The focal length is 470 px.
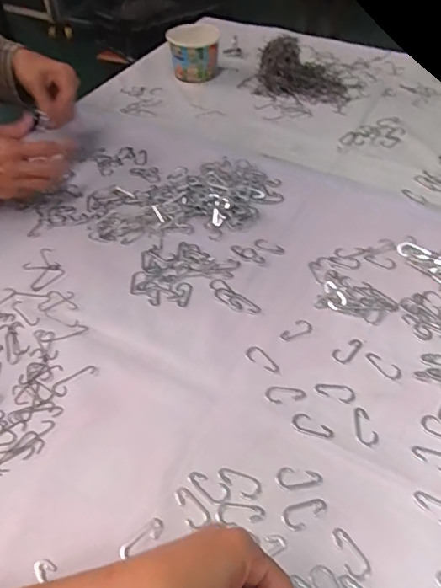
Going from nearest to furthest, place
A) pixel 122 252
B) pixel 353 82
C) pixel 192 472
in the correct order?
pixel 192 472, pixel 122 252, pixel 353 82

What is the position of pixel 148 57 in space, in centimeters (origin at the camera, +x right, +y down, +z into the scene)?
(-14.3, -47.0, 93.8)

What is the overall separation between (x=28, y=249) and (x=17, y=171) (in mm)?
92

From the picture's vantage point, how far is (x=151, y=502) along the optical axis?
37.9 centimetres

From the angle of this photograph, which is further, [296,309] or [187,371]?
[296,309]

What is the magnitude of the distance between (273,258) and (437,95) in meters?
0.499

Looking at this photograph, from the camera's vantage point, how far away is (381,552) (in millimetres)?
355

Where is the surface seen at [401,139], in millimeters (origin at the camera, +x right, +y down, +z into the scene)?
(279, -239, 728)

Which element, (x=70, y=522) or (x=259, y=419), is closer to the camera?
(x=70, y=522)

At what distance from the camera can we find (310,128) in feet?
2.464

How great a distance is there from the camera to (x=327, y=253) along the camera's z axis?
56.5 cm

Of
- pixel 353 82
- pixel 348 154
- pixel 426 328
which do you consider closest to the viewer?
pixel 426 328

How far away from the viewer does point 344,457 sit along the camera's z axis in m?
0.404

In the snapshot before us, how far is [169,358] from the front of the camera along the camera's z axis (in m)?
0.471

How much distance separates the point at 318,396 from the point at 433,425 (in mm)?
103

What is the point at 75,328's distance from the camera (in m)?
0.495

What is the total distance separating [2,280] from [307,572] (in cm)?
42.4

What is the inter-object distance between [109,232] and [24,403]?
236 mm

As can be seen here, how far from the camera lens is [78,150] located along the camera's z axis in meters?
0.725

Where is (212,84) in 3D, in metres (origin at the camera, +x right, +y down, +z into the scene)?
(-0.014, -0.375, 0.846)

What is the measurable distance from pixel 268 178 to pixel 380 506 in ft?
1.455

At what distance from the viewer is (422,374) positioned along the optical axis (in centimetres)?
45.6

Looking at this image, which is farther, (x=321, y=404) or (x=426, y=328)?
(x=426, y=328)
